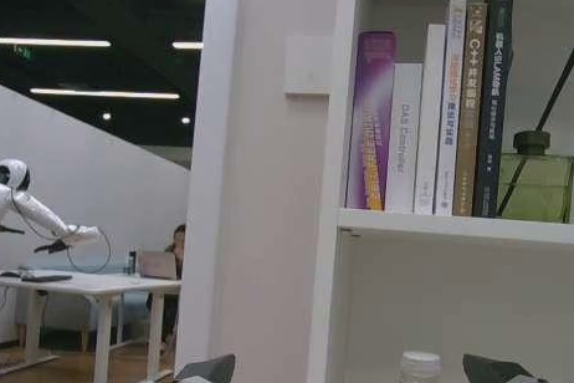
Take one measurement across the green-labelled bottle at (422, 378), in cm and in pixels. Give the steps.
Physical size ≈ 3.9 cm
Endpoints: (401, 378), (439, 379)
Size in the image = √((439 − 401)² + (379 − 378)²) = 38 px
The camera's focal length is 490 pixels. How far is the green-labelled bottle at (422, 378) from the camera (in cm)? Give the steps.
Distance = focal length × physical size / size in the image = 490 × 3.9 / 38 = 50.3 cm
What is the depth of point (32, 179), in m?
3.981
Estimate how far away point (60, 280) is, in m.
3.017
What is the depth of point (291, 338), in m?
0.739
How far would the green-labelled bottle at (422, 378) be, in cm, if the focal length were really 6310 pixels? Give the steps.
Distance = focal length × physical size / size in the image = 6310 × 3.9 / 38 = 647.6 cm
